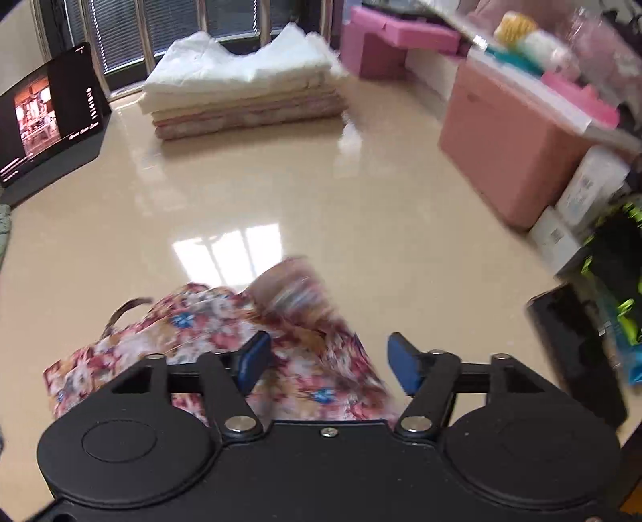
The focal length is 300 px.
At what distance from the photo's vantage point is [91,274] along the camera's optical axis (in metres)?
0.221

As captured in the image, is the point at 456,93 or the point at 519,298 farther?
the point at 456,93

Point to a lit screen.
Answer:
(48,112)

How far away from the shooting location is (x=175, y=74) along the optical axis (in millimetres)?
285

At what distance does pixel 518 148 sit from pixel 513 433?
11.03 inches

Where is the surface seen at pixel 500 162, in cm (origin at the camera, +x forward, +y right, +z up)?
(26.5, 18.2, 10.8)

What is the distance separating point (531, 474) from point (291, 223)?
253 millimetres

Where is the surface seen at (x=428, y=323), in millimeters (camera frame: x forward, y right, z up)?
(214, 75, -45)

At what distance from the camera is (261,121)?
36.1 centimetres

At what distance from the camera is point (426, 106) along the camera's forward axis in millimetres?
437

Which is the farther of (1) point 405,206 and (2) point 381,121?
(2) point 381,121

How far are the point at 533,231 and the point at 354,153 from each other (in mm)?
225

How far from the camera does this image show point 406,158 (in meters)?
0.338

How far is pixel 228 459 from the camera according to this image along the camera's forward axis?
4.8cm

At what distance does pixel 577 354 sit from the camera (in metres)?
0.183

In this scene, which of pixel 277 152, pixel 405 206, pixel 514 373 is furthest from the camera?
pixel 277 152

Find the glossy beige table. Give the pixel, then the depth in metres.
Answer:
(321, 192), 0.292 metres

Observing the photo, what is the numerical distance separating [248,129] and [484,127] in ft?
0.965

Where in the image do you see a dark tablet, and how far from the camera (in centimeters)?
(578, 353), 18.4 centimeters

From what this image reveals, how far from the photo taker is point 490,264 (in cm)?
25.0
